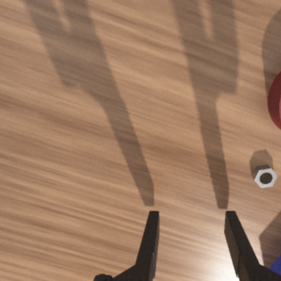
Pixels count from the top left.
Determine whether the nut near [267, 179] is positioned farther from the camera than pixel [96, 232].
No.
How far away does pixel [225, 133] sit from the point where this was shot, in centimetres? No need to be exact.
Around 15 centimetres.
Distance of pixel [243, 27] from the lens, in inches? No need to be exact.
5 inches.
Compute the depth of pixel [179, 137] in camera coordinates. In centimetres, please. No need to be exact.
It's 15 centimetres away.
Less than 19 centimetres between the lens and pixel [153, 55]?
Yes.
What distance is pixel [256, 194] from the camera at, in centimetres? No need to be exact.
15 centimetres from the camera.
